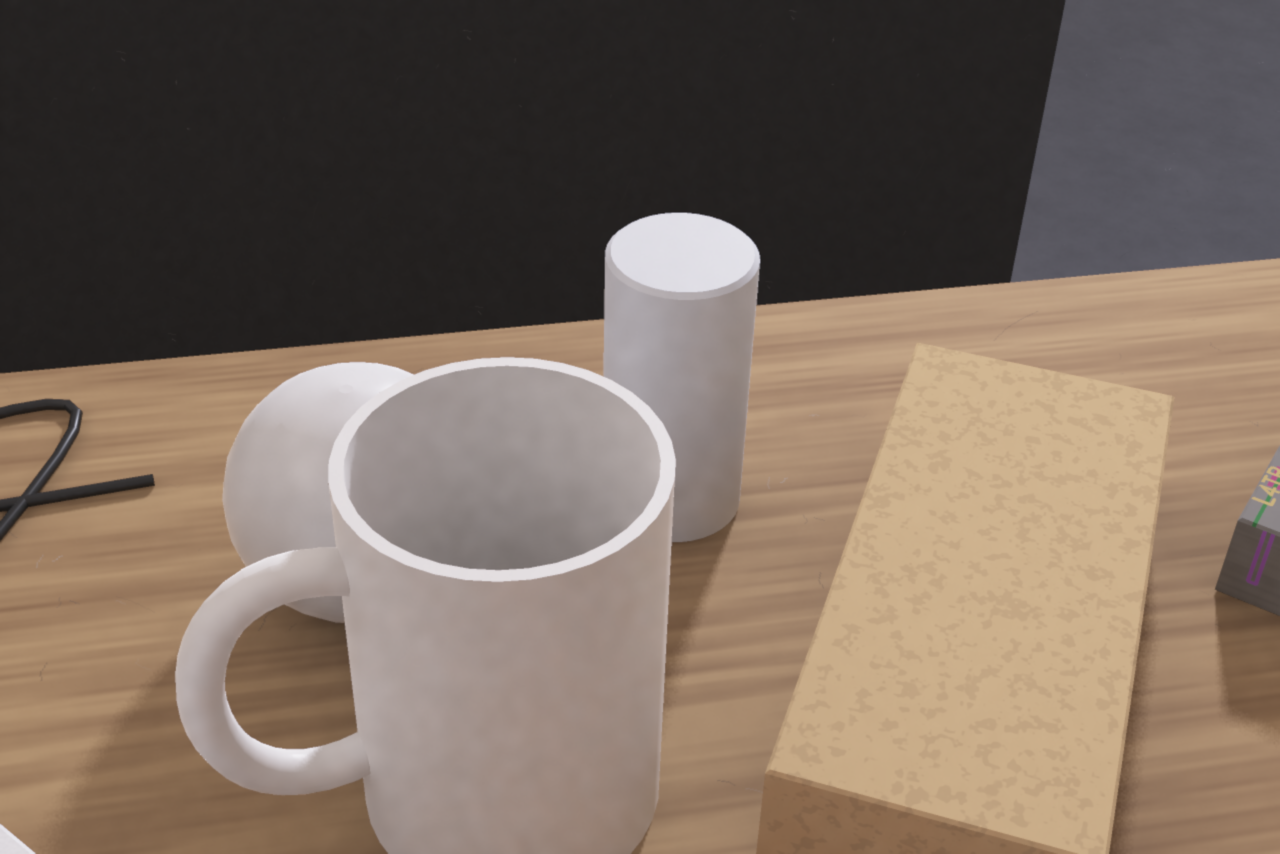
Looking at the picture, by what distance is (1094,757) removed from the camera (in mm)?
372

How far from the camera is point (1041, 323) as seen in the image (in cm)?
56.2

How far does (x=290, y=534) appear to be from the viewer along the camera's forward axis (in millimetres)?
407

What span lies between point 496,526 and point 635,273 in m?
0.07

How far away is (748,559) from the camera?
1.542ft

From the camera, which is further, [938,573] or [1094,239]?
[1094,239]

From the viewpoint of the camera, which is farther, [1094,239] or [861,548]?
[1094,239]

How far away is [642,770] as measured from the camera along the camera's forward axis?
0.38 m

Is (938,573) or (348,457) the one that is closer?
(348,457)

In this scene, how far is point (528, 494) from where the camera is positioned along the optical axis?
0.39 meters

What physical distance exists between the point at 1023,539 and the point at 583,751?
13.5cm

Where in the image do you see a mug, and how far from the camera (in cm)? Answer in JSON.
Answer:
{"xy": [477, 655], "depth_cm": 33.1}

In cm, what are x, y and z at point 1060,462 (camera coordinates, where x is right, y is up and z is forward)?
(11.1, -0.9, 45.0)

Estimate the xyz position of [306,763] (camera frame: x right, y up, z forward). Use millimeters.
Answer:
(-73, -74, 374)

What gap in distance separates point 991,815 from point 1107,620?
0.07m

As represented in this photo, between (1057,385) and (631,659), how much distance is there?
7.21 inches

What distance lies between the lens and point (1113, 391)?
47.4 cm

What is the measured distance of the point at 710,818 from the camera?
401 mm
